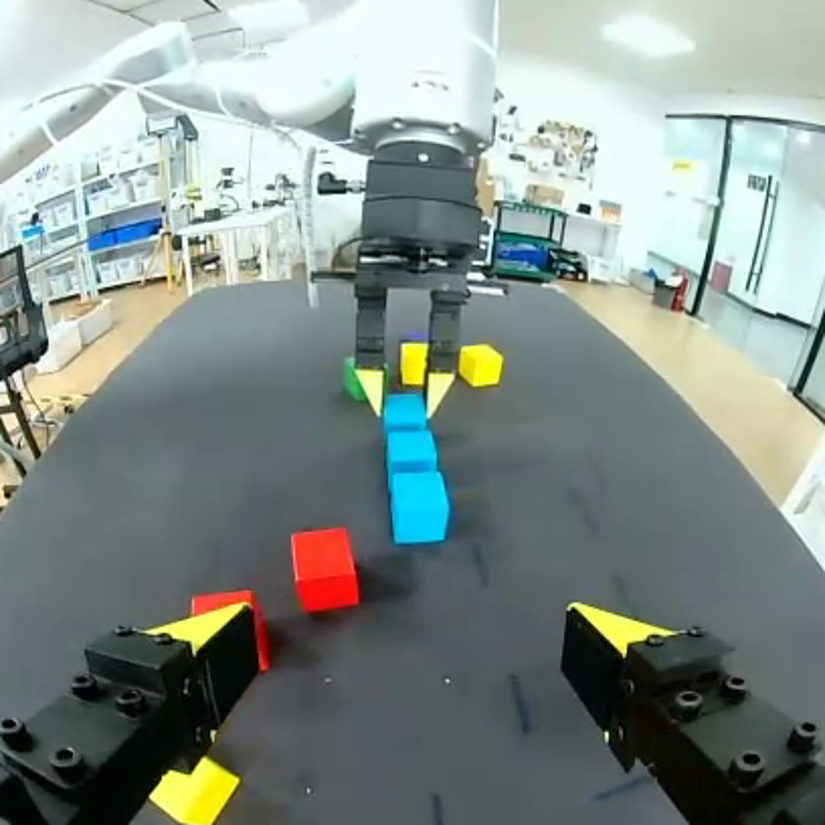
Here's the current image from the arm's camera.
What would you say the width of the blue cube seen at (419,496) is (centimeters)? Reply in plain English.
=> Probably around 3.0 cm.
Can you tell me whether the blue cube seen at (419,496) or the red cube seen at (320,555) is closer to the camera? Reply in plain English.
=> The red cube is the nearer one.
